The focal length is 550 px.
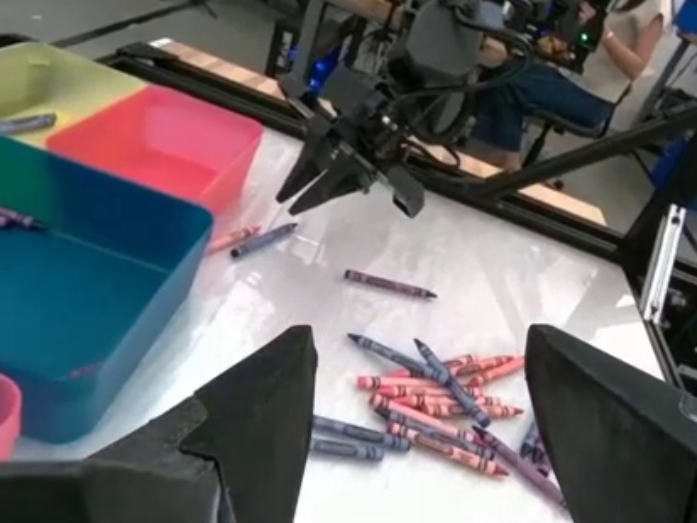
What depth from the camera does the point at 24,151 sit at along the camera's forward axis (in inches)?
16.77

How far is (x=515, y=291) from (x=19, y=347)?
47.9 centimetres

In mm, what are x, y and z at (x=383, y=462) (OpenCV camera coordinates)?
(24, 140, 382)

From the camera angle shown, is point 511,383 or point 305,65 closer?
point 511,383

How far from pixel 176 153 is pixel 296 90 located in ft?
0.496

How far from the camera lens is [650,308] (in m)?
0.667

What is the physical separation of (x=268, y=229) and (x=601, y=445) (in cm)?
50.7

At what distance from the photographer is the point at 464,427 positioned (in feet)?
1.391

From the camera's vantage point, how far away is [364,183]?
0.547 m

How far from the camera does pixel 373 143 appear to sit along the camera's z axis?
51.7cm

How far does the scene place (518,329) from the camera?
1.836 feet

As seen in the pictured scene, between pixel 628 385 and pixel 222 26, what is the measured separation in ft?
13.364

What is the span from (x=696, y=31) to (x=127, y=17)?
14.524 feet

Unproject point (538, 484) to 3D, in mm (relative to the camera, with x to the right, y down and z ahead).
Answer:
(140, 164, 397)

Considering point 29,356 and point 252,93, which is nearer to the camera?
point 29,356

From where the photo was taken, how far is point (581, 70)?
2.240 meters

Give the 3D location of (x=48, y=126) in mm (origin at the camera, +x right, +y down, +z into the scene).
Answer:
(-315, -142, 584)

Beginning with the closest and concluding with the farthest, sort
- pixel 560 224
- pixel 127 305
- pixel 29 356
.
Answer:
pixel 29 356, pixel 127 305, pixel 560 224

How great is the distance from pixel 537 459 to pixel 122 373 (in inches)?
11.96

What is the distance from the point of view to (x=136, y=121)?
1.859 feet

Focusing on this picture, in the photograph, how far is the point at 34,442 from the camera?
0.317 m

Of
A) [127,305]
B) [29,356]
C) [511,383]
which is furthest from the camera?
[511,383]
